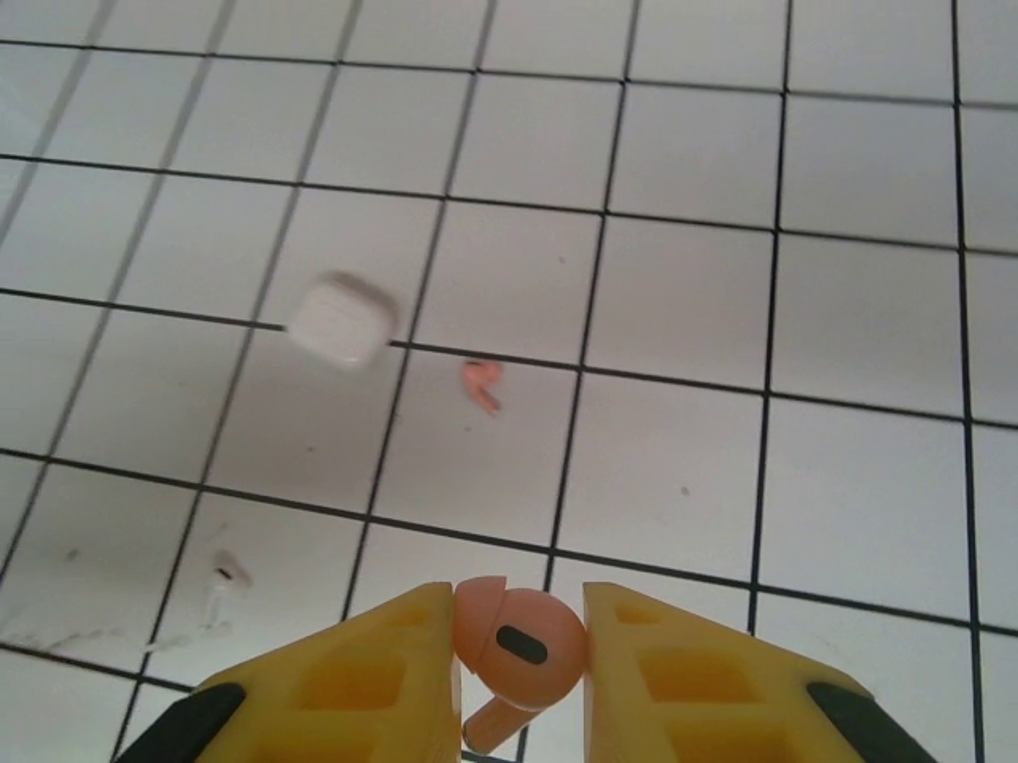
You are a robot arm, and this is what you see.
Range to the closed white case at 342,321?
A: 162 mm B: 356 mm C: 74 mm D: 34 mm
B: 356 mm
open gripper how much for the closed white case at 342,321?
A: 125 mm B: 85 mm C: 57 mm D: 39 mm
C: 57 mm
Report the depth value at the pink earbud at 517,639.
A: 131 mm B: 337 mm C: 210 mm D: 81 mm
D: 81 mm
